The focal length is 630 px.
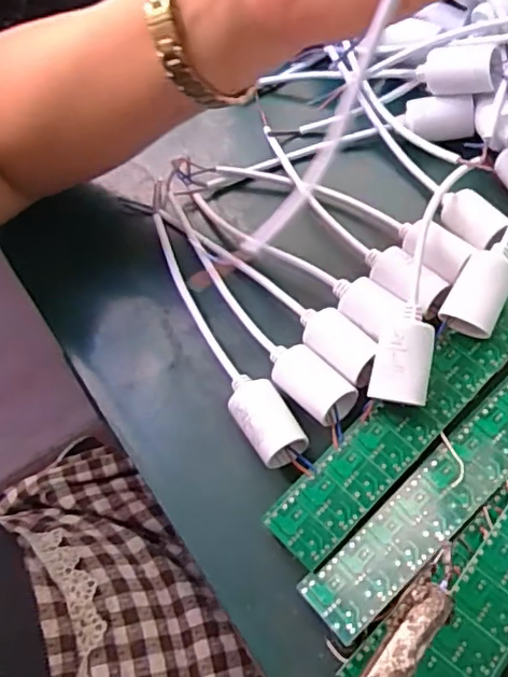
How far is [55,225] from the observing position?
0.45 meters

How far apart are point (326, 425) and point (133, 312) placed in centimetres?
14.6

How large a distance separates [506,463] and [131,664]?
0.773 ft

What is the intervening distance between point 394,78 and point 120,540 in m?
0.36

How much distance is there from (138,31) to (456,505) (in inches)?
10.63

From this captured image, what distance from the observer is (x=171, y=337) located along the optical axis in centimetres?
40.1

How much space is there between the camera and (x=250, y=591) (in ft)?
1.08

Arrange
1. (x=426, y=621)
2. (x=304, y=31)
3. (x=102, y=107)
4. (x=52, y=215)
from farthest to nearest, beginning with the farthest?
(x=52, y=215) → (x=102, y=107) → (x=304, y=31) → (x=426, y=621)

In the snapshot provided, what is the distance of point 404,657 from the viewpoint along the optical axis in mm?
214

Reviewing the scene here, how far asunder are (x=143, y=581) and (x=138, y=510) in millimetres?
52

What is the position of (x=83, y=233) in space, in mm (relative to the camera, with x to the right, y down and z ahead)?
(-108, -69, 447)

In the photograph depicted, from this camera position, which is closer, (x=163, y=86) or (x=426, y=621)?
(x=426, y=621)

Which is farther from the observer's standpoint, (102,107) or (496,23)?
(496,23)

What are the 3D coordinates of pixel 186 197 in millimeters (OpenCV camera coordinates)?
(-41, -94, 441)

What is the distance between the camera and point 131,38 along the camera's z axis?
30.1 centimetres

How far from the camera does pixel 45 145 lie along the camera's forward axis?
364mm

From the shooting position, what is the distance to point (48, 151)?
0.37 meters

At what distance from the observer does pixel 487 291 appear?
33.2 cm

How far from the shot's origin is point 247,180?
1.445ft

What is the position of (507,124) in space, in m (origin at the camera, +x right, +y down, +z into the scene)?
(0.160, -0.134, 0.378)

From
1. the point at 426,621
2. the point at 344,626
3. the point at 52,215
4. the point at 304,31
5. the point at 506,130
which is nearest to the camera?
the point at 426,621

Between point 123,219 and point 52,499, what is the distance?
0.20 m

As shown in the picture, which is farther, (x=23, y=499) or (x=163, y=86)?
(x=23, y=499)
